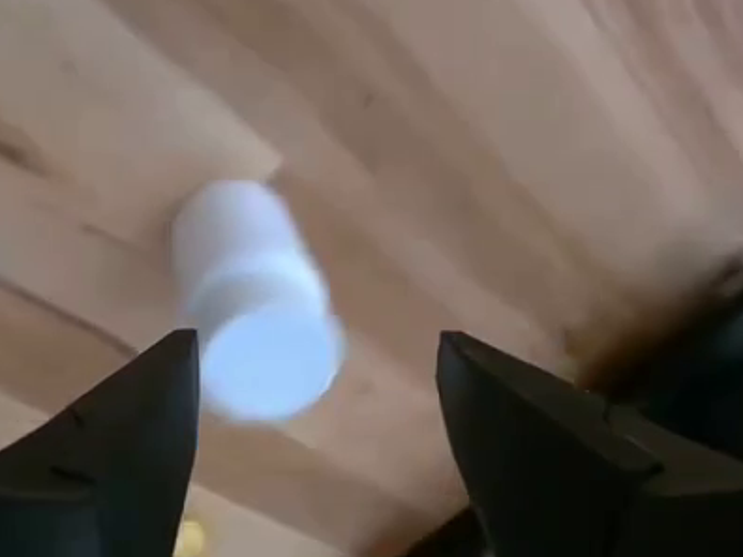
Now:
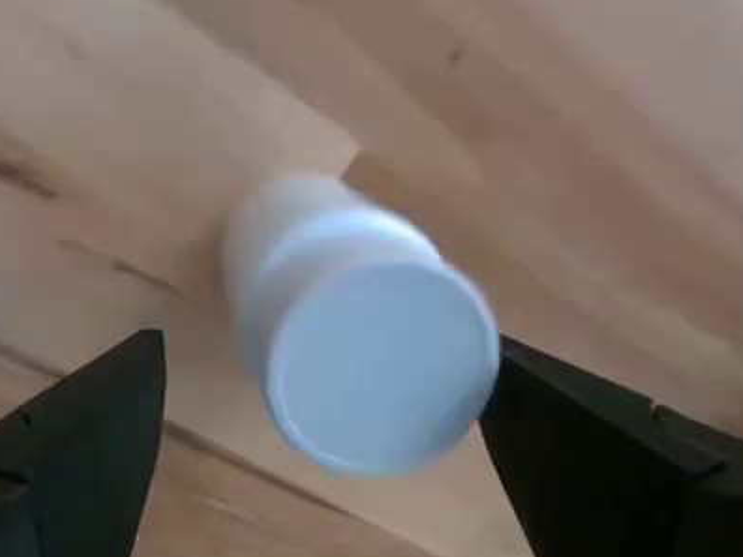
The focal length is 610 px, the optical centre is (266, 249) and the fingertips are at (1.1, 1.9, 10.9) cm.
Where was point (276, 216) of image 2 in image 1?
[221, 232]
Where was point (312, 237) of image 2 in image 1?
[245, 271]
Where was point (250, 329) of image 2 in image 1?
[189, 312]
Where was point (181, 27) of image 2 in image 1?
[154, 58]
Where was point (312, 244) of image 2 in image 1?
[244, 277]
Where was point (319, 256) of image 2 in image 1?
[247, 290]
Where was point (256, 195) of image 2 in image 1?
[204, 192]
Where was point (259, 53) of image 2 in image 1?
[215, 85]
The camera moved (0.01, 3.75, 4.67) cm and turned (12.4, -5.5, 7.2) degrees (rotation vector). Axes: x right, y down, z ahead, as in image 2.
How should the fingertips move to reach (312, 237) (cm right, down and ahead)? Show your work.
Same point in image 1: (245, 271)
Lens distortion: small
With the camera's turn undone = (245, 271) rotated by (-12.4, 5.5, -7.2) degrees = (316, 405)
Shift in y = 405 - 237 = 168 px
Pixels from centre = 405 - 249 = 156 px
Depth = (focal length · move down - pixels from centre · move ahead) / shift = (610 · 3.75 - 156 · 4.67) / 168 = (2287.5 - 728.52) / 168 = 1558.98 / 168 = 9.3 cm
Right of the camera = (x - centre x) · depth / focal length = (312 - 266) · 9.3 / 610 = 0.7 cm
Down from the camera = (y - centre y) · depth / focal length = (237 - 249) · 9.3 / 610 = -0.2 cm
From the fingertips = (right, down, depth) - fingertips = (0.7, -0.2, 9.3) - (1.1, 1.9, 10.9) = (-0.4, -2.1, -1.6) cm
Would closing now pinch that exact spot? no
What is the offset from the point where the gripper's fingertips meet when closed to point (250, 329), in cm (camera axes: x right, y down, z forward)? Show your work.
Same point in image 1: (189, 312)
Lens distortion: small
With the camera's turn undone = (189, 312) rotated by (-12.4, 5.5, -7.2) degrees = (263, 456)
Shift in y = 456 - 329 = 127 px
Pixels from centre = 456 - 249 = 207 px
Depth = (focal length · move down - pixels from centre · move ahead) / shift = (610 · 3.75 - 207 · 4.67) / 127 = (2287.5 - 966.69) / 127 = 1320.81 / 127 = 10.4 cm
Right of the camera = (x - centre x) · depth / focal length = (250 - 266) · 10.4 / 610 = -0.3 cm
Down from the camera = (y - centre y) · depth / focal length = (329 - 249) · 10.4 / 610 = 1.4 cm
From the fingertips = (right, down, depth) - fingertips = (-0.3, 1.4, 10.4) - (1.1, 1.9, 10.9) = (-1.4, -0.5, -0.5) cm
Would closing now pinch that exact spot? yes
